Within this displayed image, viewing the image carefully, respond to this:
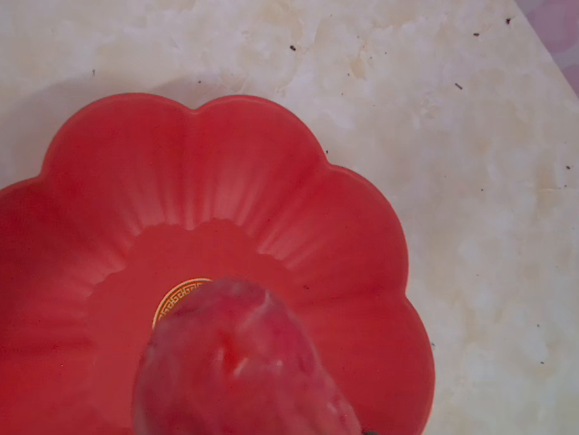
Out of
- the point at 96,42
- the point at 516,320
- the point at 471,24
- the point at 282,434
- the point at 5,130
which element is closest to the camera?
the point at 282,434

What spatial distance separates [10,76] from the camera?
0.827 feet

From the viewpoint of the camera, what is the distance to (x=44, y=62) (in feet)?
0.862

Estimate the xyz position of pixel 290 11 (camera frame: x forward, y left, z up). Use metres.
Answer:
(0.353, 0.001, 0.161)

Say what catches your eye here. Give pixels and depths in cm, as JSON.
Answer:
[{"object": "fruit bowl", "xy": [60, 294], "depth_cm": 22.1}]

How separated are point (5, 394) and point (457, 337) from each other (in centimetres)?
29.5

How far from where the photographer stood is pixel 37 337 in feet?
0.669

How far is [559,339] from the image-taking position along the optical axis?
372 mm

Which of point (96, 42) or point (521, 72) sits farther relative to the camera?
point (521, 72)

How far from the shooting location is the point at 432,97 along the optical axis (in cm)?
39.1

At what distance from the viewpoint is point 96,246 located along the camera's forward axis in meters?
0.237

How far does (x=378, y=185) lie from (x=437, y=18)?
0.191 meters

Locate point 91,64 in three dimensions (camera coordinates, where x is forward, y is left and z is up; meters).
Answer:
(0.275, 0.134, 0.096)

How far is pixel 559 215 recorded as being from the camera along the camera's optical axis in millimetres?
412

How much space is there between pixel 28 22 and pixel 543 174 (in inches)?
17.58

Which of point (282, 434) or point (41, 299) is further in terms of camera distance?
point (41, 299)

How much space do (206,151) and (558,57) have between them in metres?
0.482

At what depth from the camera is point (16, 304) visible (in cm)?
19.6
